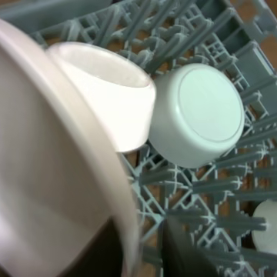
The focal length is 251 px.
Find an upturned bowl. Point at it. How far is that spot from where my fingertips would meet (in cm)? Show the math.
Where the fingertips would meet: at (141, 229), depth ~ 9.5 cm
Upturned bowl: at (205, 111), depth ~ 24.7 cm
Ahead = object depth - fingertip depth = 24.7 - 9.5 = 15.2 cm
Right of the fingertips ~ 6.3 cm
Down from the fingertips ~ -6.1 cm
Total distance = sqrt(ahead**2 + right**2 + down**2) = sqrt(15.2**2 + 6.3**2 + (-6.1)**2) = 17.5 cm
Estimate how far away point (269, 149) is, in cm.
39.2
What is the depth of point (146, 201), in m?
0.28
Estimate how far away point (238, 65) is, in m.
0.39
